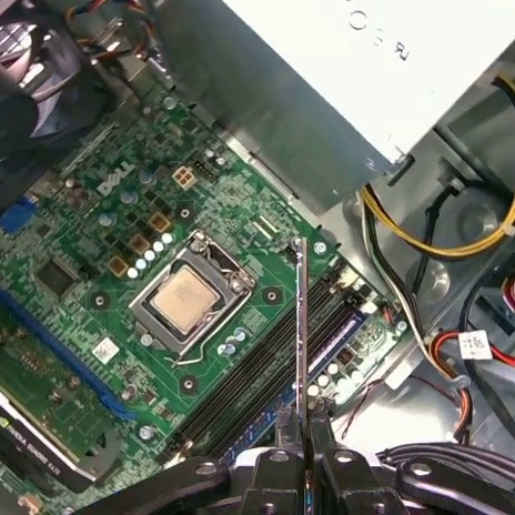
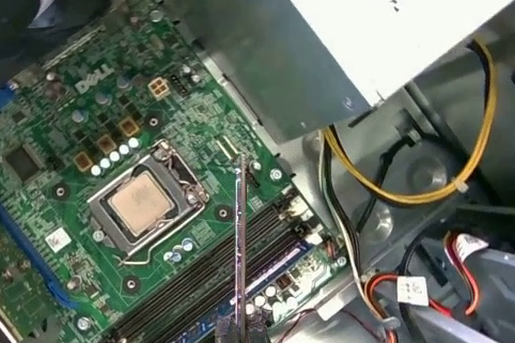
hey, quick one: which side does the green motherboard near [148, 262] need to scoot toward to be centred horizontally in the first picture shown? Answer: right
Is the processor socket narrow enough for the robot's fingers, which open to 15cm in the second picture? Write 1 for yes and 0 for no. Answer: 1
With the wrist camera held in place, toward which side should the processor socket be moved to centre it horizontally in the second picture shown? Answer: right
